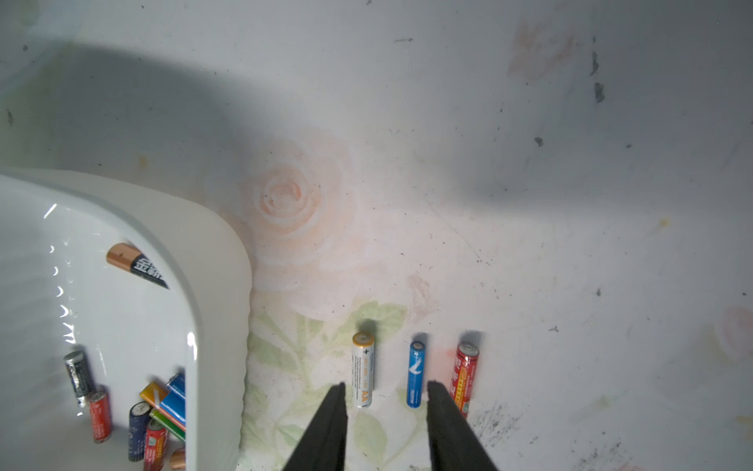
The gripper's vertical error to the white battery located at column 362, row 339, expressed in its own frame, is 0.04 m down.
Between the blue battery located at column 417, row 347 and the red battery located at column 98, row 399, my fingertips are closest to the blue battery.
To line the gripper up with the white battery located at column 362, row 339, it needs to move 0.01 m to the left.
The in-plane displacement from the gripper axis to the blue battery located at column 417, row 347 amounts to 0.02 m to the right and 0.05 m down.
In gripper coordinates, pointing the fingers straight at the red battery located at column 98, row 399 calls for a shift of 0.22 m to the left and 0.11 m down.
